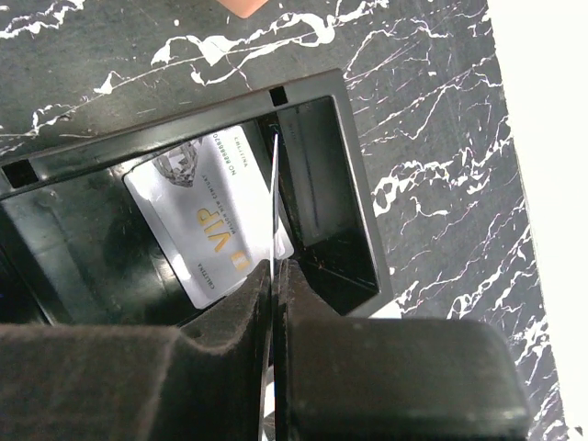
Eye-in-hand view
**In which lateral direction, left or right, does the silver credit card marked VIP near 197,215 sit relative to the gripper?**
Going by the photo, left.

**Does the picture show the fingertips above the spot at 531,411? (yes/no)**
Yes.

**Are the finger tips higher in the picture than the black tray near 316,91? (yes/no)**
No.

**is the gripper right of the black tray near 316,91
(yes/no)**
No.

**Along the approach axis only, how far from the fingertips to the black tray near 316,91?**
About 5.3 cm.

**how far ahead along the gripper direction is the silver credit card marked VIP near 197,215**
4.9 cm or so.

